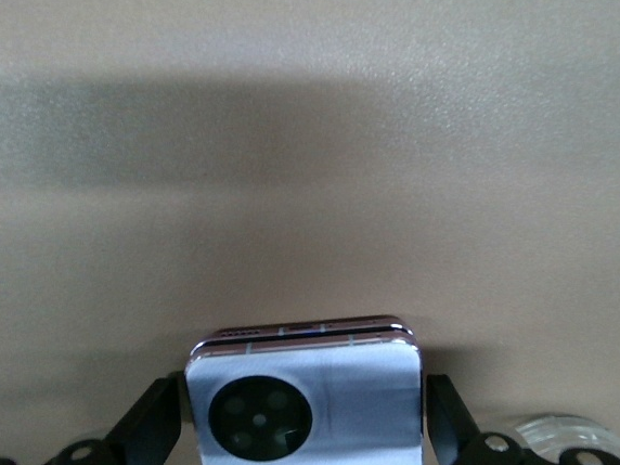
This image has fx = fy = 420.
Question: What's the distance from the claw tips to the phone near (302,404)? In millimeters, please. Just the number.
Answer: 29

